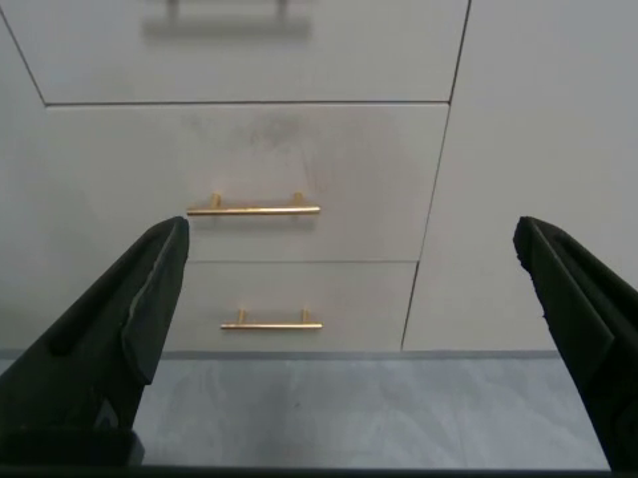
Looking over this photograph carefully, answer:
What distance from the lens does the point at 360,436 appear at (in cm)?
65.7

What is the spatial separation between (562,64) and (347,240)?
26.3cm

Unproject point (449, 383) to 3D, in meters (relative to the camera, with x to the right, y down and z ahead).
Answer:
(0.213, 0.235, 0.705)

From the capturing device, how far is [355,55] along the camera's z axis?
35.2 centimetres

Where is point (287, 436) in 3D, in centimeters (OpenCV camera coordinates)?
(-4.8, 30.0, 66.0)

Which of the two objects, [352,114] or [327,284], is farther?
[327,284]

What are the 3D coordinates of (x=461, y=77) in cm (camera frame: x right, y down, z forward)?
(12.0, -13.6, 36.3)

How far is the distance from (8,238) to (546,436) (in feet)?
2.557

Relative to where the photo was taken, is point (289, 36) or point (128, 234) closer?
point (289, 36)

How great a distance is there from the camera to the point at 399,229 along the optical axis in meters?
0.480

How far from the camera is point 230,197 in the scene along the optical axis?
1.479 ft

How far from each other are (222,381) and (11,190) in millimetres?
416

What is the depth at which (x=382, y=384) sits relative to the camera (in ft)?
2.307

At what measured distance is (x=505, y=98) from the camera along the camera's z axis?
37.6 cm

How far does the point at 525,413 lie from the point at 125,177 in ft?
2.174

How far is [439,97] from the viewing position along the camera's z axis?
376 millimetres

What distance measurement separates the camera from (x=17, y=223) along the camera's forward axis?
47.8cm

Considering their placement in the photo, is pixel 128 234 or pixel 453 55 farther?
pixel 128 234

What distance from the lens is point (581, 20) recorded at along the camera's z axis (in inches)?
13.05

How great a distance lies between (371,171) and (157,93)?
0.681 feet

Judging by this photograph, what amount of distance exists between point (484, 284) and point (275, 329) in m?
0.285
